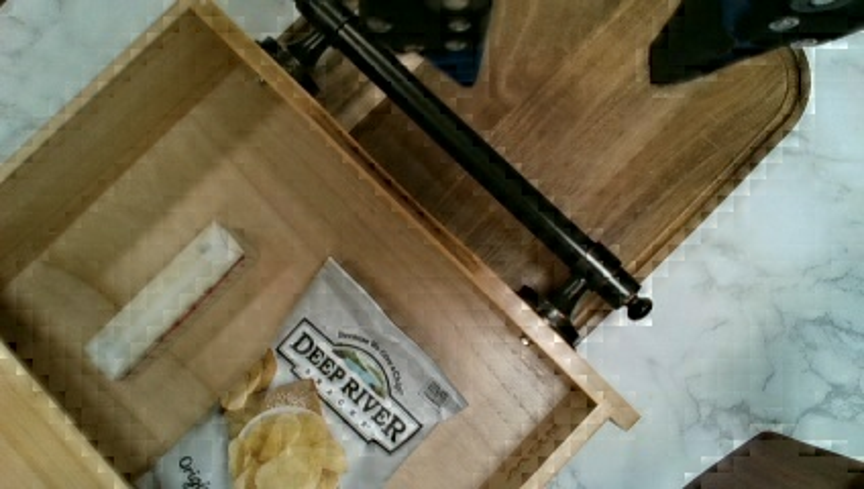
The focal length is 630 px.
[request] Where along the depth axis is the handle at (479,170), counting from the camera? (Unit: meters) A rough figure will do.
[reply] 0.38 m
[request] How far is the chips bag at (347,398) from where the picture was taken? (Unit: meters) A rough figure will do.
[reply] 0.39 m
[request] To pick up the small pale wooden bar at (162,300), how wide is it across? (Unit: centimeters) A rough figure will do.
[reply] 3 cm
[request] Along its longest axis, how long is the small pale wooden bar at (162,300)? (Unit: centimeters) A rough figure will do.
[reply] 12 cm
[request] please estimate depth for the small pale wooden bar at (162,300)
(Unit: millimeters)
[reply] 403 mm
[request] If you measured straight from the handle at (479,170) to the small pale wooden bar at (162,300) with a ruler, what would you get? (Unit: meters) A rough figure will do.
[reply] 0.22 m
